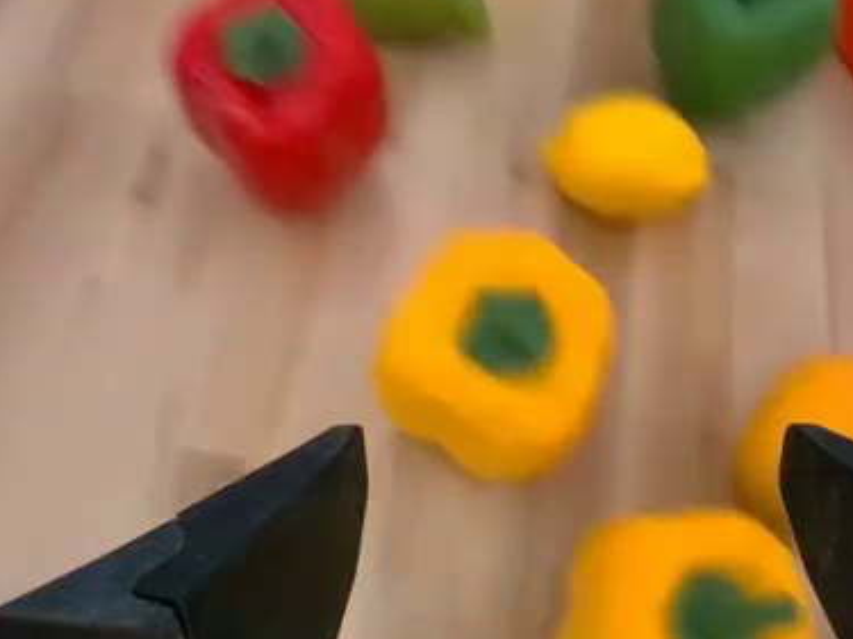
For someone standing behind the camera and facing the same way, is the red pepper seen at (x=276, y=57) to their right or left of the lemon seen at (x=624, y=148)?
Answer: left
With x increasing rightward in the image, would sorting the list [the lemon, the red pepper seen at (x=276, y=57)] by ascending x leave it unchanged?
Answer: no
